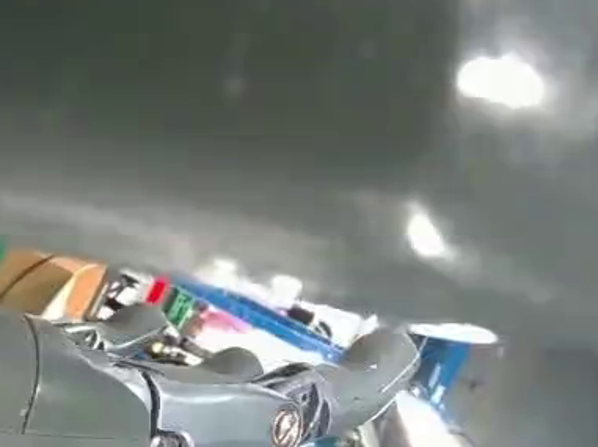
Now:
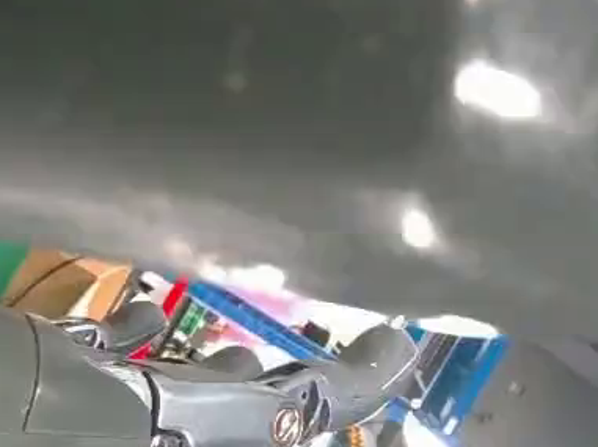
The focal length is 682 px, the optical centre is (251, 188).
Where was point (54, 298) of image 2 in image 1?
[33, 296]
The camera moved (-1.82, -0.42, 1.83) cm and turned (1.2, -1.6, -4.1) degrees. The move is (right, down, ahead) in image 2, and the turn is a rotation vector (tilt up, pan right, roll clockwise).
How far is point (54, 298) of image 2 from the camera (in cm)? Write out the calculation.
Match in image 1: (33, 296)
Lens distortion: small
Corrected for the turn = (33, 296) rotated by (-1.2, 1.6, 4.1) degrees = (46, 295)
Parallax in x = 46 - 54 = -8 px, too small to triangulate
Estimated depth ≈ 90.1 cm
